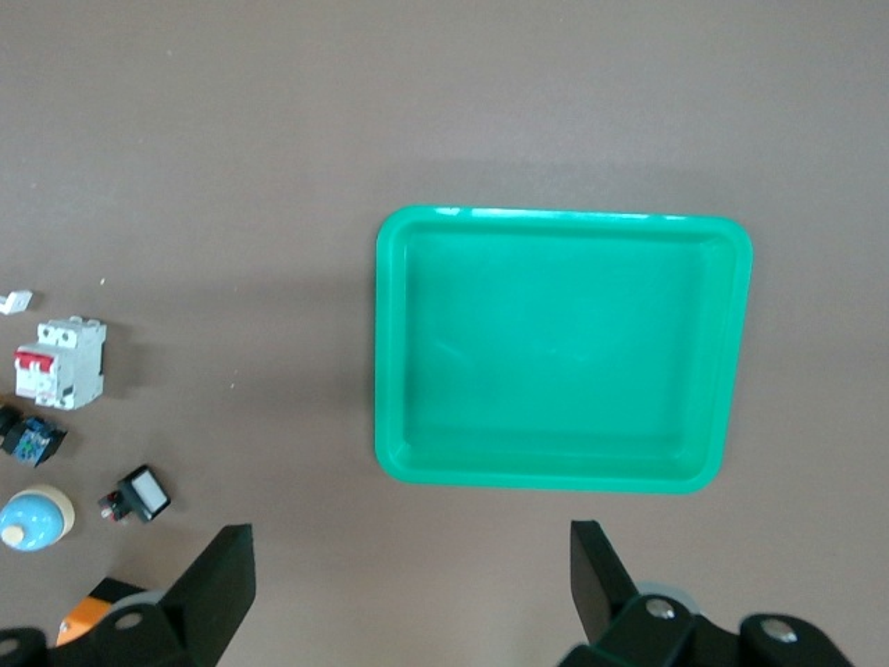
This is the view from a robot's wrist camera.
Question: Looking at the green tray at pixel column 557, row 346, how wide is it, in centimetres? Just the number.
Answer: 33.3

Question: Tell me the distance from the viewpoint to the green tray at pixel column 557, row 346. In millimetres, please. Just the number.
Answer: 517

